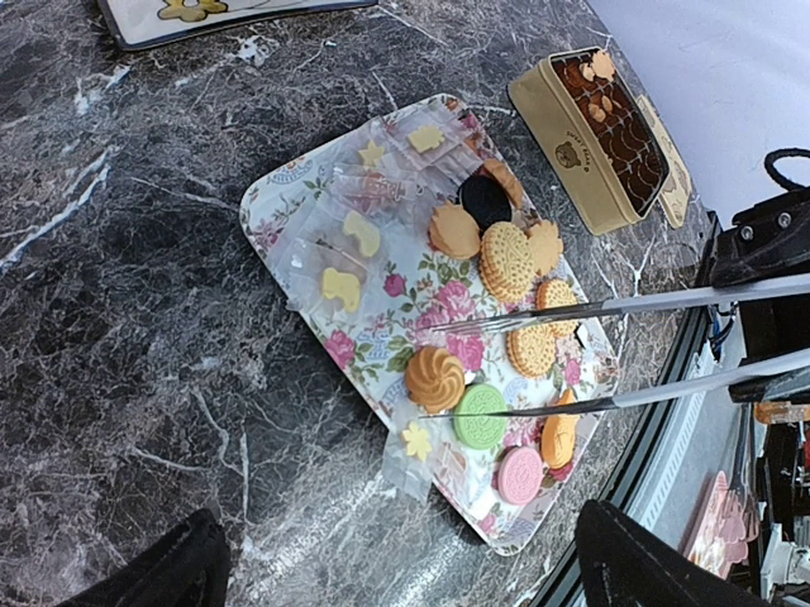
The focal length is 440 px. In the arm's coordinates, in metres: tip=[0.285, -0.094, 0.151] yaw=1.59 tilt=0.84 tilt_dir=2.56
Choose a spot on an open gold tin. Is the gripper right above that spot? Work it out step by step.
Open gold tin: pixel (605, 120)
Going straight down, the gripper lands at: (259, 467)
Offset right in the picture ≈ 0.305 m
Offset up in the picture ≈ 0.307 m
Picture right, in the arm's axes = (cos(yaw), sin(yaw)) = (cos(1.59), sin(1.59)) = (-0.019, 1.000)
Picture up, in the arm's axes = (-sin(yaw), cos(yaw)) = (-1.000, -0.019)
Move = offset right × picture right + offset up × picture up = 0.305 × (-0.019, 1.000) + 0.307 × (-1.000, -0.019) = (-0.313, 0.299) m
New position = tip + move = (0.285, -0.094) + (-0.313, 0.299) = (-0.028, 0.205) m
Distance to move = √((-0.313)² + 0.299²) = 0.433 m
Lined up (within 0.02 m)? 0.433 ≥ 0.02, so no
